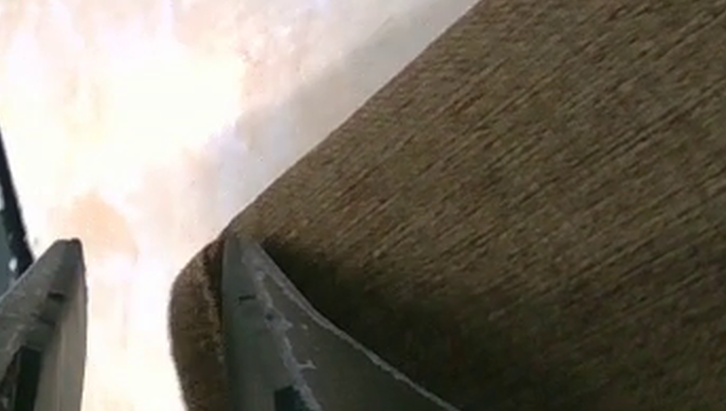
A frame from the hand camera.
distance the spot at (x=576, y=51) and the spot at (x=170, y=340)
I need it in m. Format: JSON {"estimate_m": 0.089}
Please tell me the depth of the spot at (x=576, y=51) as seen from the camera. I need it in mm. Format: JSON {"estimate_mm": 112}
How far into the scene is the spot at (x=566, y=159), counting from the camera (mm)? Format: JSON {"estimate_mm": 116}
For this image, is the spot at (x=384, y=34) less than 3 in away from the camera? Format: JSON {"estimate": false}
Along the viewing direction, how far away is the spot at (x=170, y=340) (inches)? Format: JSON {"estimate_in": 6.5}
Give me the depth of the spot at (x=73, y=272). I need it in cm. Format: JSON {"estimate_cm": 12.2}
